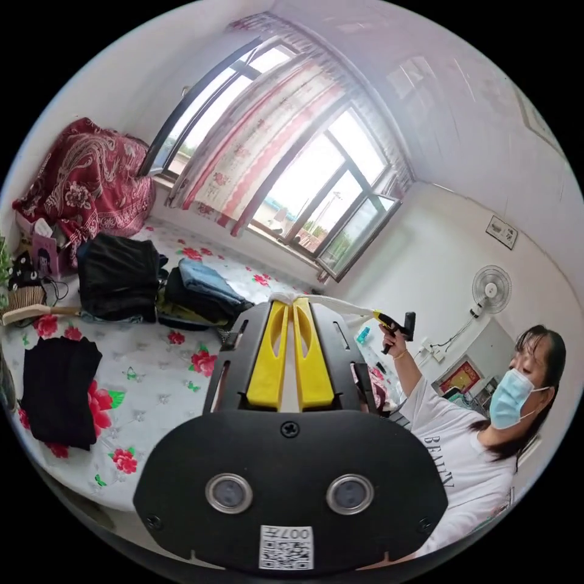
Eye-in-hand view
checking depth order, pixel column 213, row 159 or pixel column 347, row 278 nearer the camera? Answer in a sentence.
Depth-wise, of pixel column 213, row 159 and pixel column 347, row 278, the nearer is pixel column 213, row 159.
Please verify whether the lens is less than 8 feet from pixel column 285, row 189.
yes
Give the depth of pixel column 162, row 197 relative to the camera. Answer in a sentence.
From the lens, pixel column 162, row 197 is about 3.6 feet away.
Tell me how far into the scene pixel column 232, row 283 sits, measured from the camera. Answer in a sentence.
Pixel column 232, row 283 appears at a camera distance of 4.3 feet.
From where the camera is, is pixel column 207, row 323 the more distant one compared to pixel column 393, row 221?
no
